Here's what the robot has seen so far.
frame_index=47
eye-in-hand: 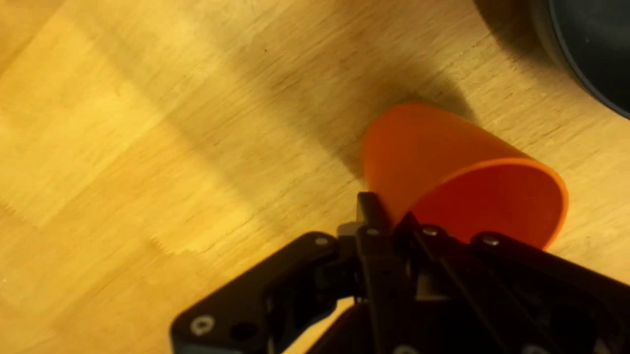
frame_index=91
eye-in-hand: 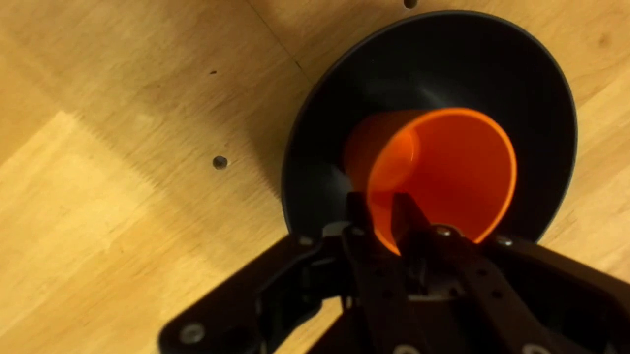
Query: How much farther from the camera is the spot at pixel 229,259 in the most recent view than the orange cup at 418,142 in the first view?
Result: 9.9 cm.
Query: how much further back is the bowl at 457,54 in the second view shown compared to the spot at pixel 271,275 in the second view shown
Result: 10.4 cm.
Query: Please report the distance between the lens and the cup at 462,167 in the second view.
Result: 20.5 cm.
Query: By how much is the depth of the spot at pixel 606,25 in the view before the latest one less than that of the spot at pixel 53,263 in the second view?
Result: 6.0 cm.
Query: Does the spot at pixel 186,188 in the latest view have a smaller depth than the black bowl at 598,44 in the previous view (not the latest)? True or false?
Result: False.
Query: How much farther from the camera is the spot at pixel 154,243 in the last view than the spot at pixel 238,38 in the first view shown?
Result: 4.8 cm.
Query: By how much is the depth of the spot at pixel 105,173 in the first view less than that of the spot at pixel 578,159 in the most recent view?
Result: 4.5 cm.
